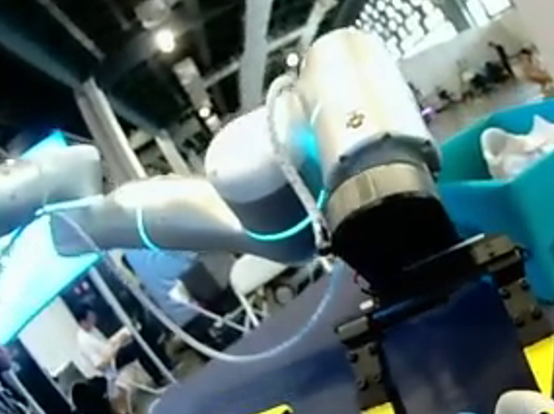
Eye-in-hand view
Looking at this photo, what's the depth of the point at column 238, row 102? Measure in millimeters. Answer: ~8131mm
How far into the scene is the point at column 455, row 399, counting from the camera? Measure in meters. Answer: ~0.314m
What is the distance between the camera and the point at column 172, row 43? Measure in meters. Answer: ~6.991m
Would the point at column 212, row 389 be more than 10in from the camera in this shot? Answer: Yep
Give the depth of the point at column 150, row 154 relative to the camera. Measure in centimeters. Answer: ~823.1cm
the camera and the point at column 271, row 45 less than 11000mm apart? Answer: Yep
